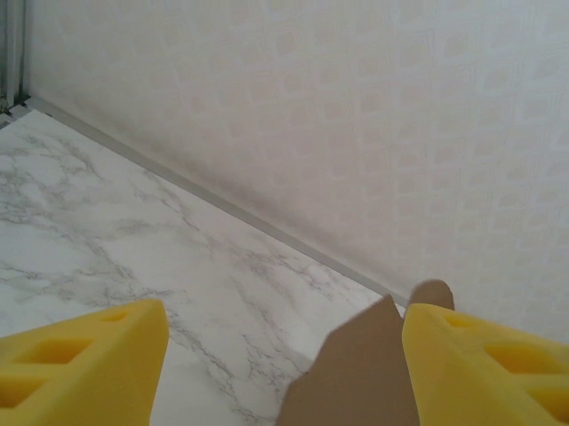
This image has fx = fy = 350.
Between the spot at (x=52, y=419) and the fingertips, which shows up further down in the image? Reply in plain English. The spot at (x=52, y=419) is further down in the image.
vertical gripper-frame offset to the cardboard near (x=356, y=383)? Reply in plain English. Nudge it 19.7 centimeters down.
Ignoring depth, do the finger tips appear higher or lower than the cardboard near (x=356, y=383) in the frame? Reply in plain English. The finger tips are higher in the frame.
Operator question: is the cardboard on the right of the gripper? Yes
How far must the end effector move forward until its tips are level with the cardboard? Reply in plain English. Still 11.4 centimeters.
